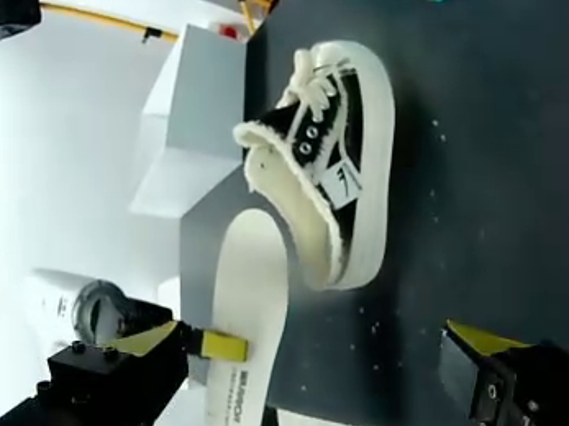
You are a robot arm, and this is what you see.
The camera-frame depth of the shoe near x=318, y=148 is 28.8cm.
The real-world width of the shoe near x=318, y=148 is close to 13.8cm.
